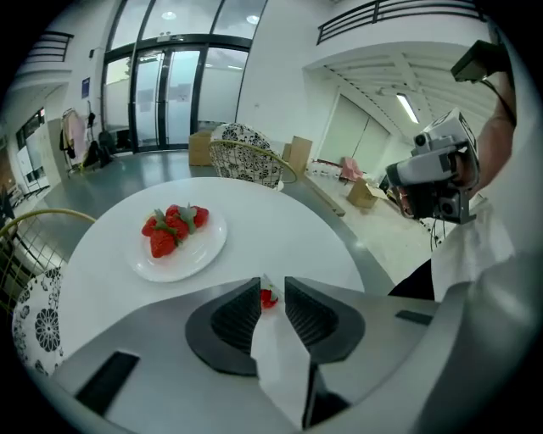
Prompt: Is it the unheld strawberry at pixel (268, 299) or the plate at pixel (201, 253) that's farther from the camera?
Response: plate

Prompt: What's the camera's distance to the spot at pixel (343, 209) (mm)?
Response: 2228

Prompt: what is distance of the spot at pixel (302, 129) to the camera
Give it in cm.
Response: 287.2

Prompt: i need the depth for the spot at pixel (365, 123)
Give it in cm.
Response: 317.2

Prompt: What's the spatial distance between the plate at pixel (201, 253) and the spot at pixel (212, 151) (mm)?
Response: 591

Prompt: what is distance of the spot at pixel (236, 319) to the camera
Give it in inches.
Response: 2.9

